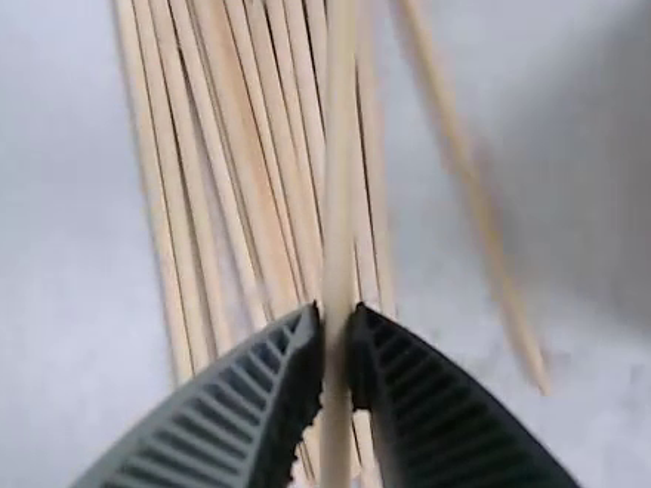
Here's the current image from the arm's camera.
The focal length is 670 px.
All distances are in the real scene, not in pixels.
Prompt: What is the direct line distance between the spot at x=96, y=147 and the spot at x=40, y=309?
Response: 61mm

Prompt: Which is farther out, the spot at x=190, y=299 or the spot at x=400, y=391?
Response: The spot at x=190, y=299

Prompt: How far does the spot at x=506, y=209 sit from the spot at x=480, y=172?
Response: 15mm

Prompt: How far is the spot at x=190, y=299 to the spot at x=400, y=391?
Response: 132mm

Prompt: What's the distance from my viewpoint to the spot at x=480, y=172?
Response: 216mm

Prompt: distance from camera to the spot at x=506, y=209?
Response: 219mm

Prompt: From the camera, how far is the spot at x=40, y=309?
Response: 239mm

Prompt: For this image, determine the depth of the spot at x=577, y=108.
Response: 209mm

